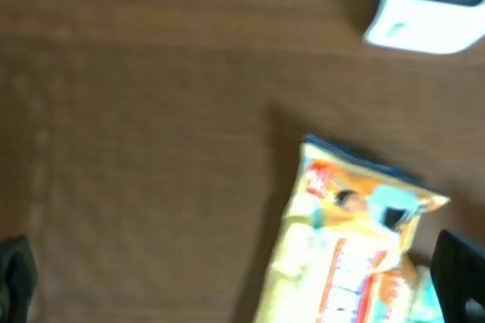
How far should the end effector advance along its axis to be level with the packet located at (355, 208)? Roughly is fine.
7 in forward.

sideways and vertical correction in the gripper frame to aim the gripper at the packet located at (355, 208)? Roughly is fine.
It's 4 in right and 6 in down.

